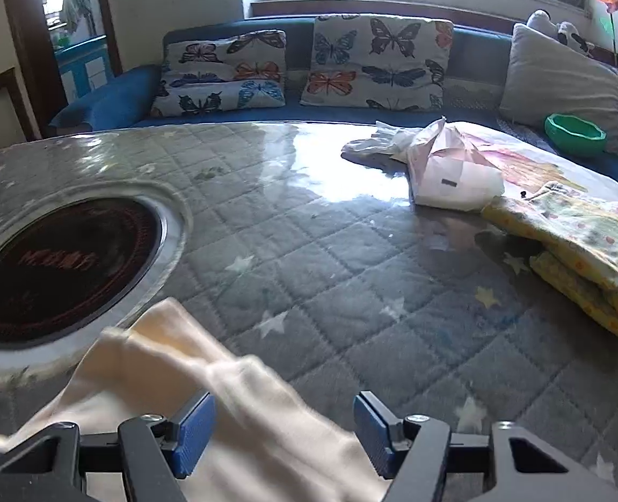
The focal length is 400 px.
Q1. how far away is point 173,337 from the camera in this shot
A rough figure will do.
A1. The camera is 24cm from point 173,337.

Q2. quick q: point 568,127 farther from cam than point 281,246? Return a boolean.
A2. true

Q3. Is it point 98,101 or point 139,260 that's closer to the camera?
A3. Point 139,260 is nearer the lens.

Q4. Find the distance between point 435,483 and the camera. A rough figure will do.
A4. It's 6cm away.

